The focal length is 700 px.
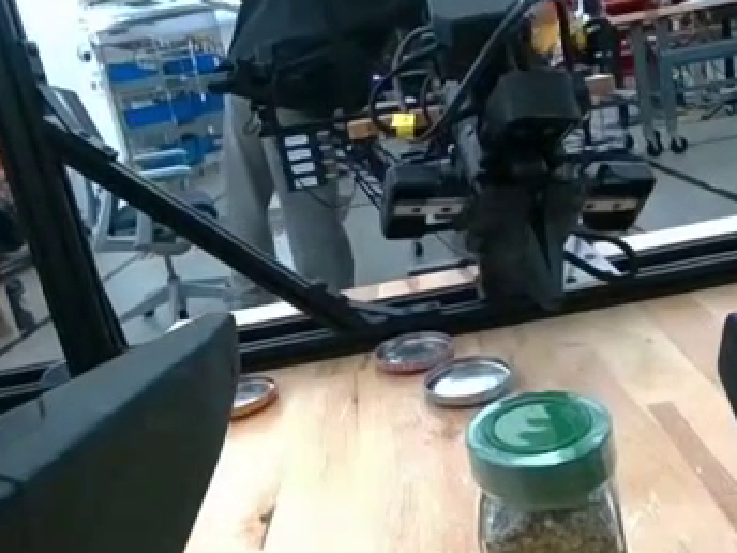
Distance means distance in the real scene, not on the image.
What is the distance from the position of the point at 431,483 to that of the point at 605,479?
198 mm

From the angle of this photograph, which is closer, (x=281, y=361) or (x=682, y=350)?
(x=682, y=350)

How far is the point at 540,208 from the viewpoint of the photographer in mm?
433

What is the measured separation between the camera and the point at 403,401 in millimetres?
483

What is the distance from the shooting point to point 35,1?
4.260 m

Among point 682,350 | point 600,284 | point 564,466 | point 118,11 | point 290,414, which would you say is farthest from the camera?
point 118,11

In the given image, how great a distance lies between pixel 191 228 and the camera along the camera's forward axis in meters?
0.567

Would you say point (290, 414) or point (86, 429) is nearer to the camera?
point (86, 429)

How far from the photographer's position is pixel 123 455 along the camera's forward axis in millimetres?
77

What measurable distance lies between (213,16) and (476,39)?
4.529m

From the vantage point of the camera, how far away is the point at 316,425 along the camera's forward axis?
481mm

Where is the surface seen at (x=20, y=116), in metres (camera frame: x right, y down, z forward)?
(-0.265, -0.123, 0.544)

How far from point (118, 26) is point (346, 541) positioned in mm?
4683

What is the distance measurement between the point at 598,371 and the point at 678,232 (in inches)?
12.56

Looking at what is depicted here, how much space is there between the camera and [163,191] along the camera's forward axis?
1.867 feet

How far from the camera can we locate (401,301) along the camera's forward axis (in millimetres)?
640

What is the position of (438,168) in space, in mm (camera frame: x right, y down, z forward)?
(45, -69, 438)

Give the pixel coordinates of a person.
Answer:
[316,43]
